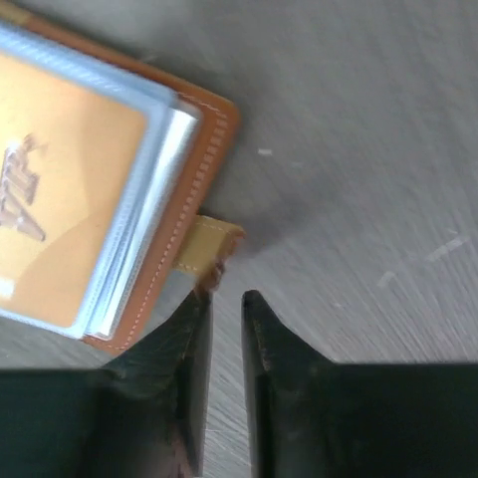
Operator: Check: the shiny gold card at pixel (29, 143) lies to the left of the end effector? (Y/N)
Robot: Y
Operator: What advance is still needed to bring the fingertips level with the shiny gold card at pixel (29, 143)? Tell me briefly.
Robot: 1.2 cm more.
